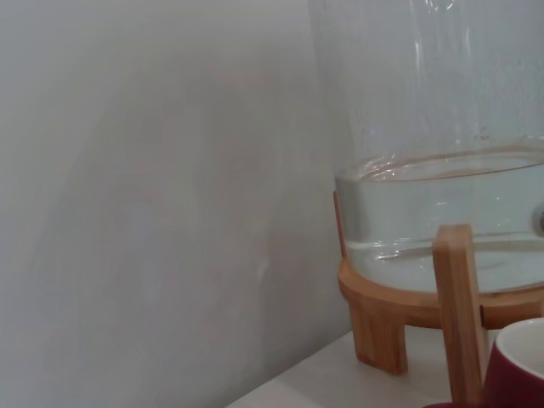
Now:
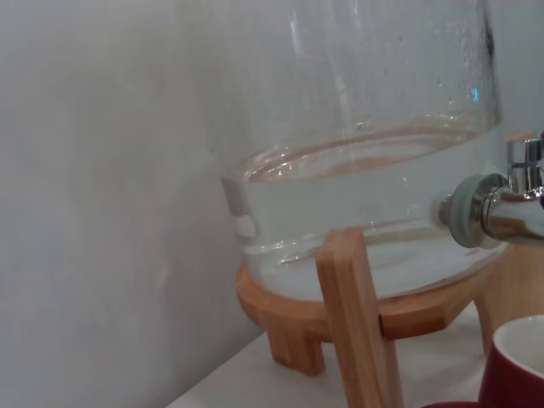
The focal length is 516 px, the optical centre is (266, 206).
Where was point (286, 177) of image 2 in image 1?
[399, 179]
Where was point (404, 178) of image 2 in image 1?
[510, 186]
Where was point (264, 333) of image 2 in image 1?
[347, 334]
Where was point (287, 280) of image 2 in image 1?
[391, 272]
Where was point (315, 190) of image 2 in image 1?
[426, 192]
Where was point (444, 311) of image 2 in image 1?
[541, 308]
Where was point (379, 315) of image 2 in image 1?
[481, 306]
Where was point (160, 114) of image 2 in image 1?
[271, 124]
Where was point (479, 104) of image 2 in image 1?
out of view
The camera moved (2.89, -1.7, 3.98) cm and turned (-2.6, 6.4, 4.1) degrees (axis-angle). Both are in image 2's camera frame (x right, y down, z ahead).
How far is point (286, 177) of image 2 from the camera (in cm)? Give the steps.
In image 1: (399, 179)
Lens distortion: small
With the camera's turn undone = (399, 179) rotated by (2.6, -6.4, -4.1) degrees = (336, 149)
Shift in x = 336 - 286 = 50 px
Pixels from centre = 336 - 266 = 70 px
Depth = (focal length × move right - pixels from centre × move ahead) / shift = (516 × 2.89 - 70 × 3.98) / 50 = (1491.24 - 278.6) / 50 = 1212.64 / 50 = 24.3 cm
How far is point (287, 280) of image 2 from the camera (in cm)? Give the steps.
In image 1: (391, 272)
Lens distortion: small
With the camera's turn undone = (391, 272) rotated by (2.6, -6.4, -4.1) degrees = (334, 240)
Shift in x = 334 - 287 = 47 px
Pixels from centre = 334 - 266 = 68 px
Depth = (focal length × move right - pixels from centre × move ahead) / shift = (516 × 2.89 - 68 × 3.98) / 47 = (1491.24 - 270.64) / 47 = 1220.6 / 47 = 26.0 cm
